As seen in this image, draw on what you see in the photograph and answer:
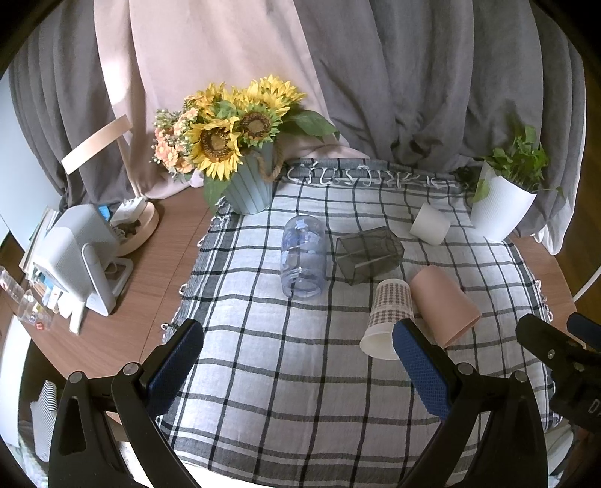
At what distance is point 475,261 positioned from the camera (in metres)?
0.348

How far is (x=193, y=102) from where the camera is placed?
27.4cm

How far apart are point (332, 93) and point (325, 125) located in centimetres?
12.6

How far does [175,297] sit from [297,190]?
0.349 meters

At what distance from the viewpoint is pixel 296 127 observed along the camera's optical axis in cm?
39.7

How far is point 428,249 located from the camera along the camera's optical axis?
379 mm

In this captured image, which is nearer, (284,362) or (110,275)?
(284,362)

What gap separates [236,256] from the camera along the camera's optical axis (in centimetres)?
40.4

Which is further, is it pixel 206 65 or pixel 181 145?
pixel 206 65

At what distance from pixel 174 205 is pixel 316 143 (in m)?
0.402

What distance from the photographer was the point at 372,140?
0.466 meters

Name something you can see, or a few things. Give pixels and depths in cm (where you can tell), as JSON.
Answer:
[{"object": "ribbed blue-green pot", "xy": [249, 185], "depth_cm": 41.2}, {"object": "clear bluish jar", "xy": [303, 258]}, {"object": "bare wooden tabletop", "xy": [150, 285], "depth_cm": 38.2}, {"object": "smoky grey faceted cup", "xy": [370, 253], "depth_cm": 32.6}]

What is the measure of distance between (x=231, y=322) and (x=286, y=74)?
463mm

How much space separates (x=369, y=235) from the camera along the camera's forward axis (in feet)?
1.128

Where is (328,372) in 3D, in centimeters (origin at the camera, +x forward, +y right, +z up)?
(26.5, 3.9, -15.0)

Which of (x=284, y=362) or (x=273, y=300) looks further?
(x=273, y=300)

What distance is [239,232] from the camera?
0.445 meters

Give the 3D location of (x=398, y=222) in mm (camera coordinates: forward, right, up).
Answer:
(428, 201, 64)
